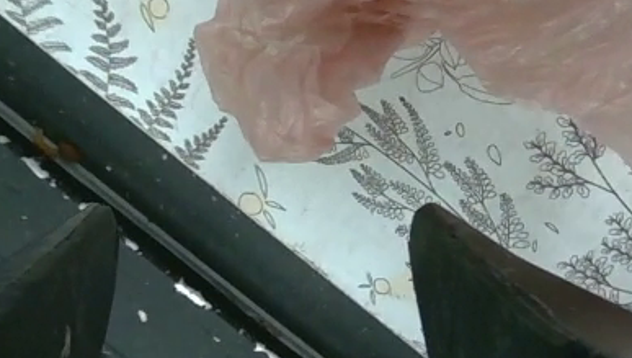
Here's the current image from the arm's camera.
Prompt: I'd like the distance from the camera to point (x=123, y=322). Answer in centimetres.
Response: 26.2 centimetres

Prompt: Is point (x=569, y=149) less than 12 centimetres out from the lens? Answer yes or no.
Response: No

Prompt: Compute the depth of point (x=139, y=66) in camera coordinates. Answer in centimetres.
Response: 23.6 centimetres

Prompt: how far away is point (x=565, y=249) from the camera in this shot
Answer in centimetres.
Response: 23.0 centimetres

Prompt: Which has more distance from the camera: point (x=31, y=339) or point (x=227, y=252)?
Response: Point (x=227, y=252)

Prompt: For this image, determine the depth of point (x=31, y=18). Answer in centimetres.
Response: 23.8 centimetres

